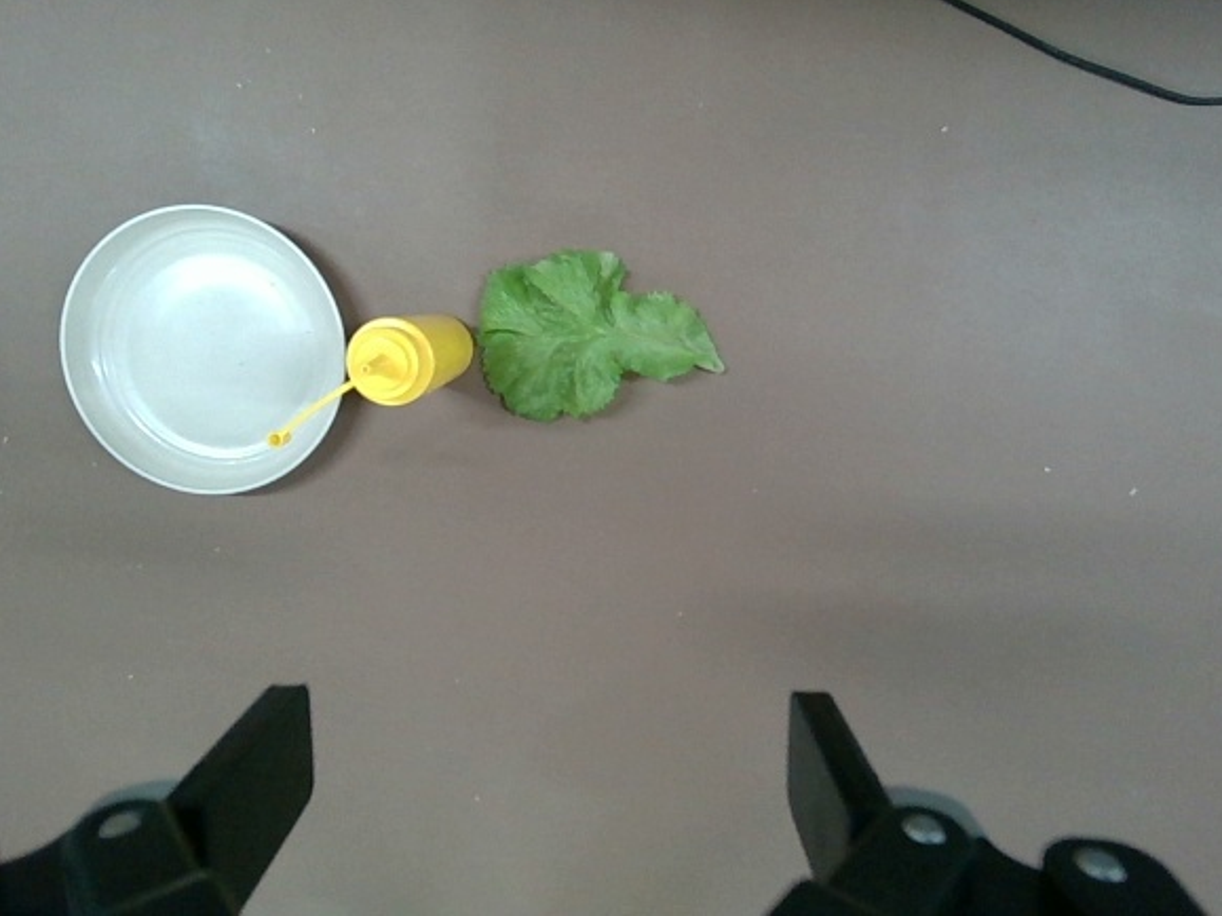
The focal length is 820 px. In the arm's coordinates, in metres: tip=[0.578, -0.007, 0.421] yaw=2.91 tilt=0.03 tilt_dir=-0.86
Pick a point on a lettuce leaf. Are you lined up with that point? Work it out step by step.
Lettuce leaf: at (566, 334)
Spot straight below the gripper: (604, 438)
Offset right in the image ≈ -0.026 m
Offset up in the image ≈ 0.074 m
Image right, in the arm's axes = (cos(yaw), sin(yaw)) = (cos(2.91), sin(2.91)) = (-0.973, 0.230)
Image up, in the arm's axes = (-sin(yaw), cos(yaw)) = (-0.230, -0.973)
Move = offset right · image right + offset up · image up = -0.026 · (-0.973, 0.230) + 0.074 · (-0.230, -0.973) = (0.008, -0.078) m
New position = tip + move = (0.578, -0.007) + (0.008, -0.078) = (0.586, -0.085) m
Length of the move = √(0.008² + (-0.078)²) = 0.078 m
Lined up (within 0.02 m)? 0.078 ≥ 0.02, so no
